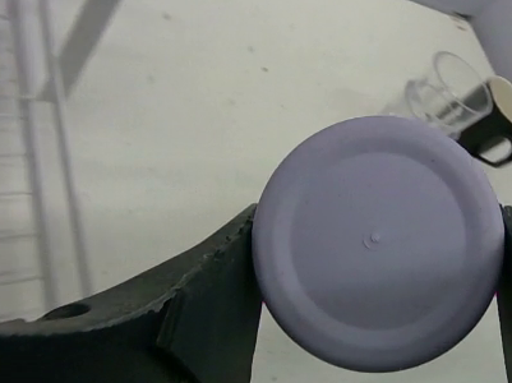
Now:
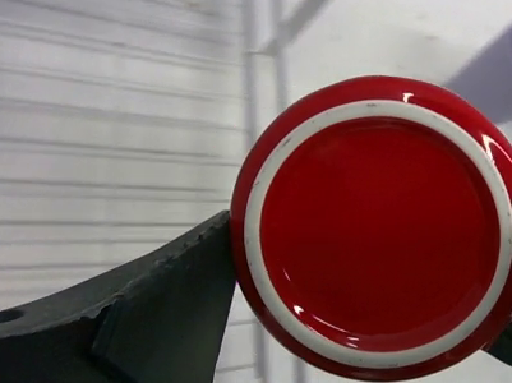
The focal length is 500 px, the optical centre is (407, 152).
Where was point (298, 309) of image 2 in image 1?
moved
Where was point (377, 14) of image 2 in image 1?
[195, 49]
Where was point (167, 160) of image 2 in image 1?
out of view
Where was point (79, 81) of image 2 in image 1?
out of view
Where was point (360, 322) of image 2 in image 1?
moved
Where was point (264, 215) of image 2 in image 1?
moved
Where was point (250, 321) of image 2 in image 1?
out of view
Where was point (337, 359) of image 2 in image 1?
moved
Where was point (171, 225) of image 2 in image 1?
out of view
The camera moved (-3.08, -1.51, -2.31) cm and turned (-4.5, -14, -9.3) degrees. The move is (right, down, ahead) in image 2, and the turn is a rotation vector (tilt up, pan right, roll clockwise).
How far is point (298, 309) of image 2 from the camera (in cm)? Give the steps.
Same point in image 1: it moved, so can't triangulate
Depth by eye ~ 12.6 cm
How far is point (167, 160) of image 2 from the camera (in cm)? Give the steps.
Same point in image 1: out of view, so can't triangulate
Depth by eye ~ 35.9 cm
